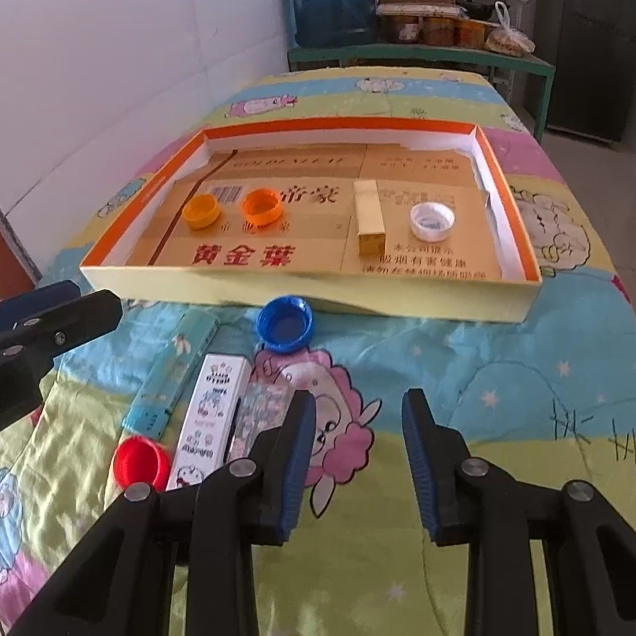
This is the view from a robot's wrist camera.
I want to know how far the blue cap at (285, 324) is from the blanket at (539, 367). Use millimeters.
about 141 millimetres
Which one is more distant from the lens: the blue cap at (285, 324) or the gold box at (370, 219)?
the gold box
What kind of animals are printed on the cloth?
Cartoon sheep.
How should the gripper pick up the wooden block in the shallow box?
Close the fingers gently across its narrow sides and lift it straight up so it clears the box's walls.
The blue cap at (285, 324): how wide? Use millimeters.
about 32 millimetres
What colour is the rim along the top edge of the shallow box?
The rim of the shallow box is orange.
